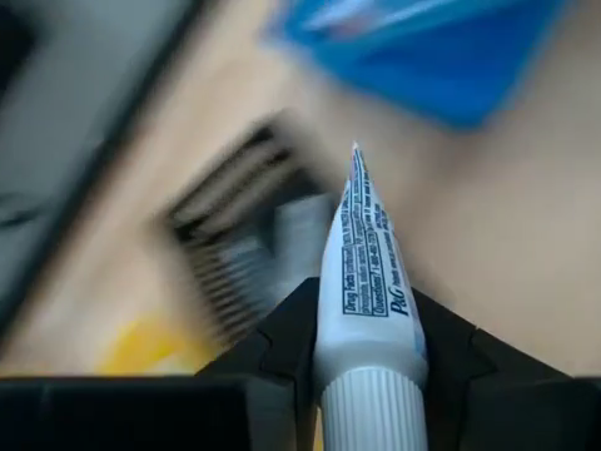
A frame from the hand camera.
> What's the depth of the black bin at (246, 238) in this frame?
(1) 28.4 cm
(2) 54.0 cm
(1)
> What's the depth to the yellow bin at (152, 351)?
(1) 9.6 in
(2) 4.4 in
(1)
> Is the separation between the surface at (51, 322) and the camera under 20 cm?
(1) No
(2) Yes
(1)
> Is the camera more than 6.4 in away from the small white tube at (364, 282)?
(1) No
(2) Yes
(1)
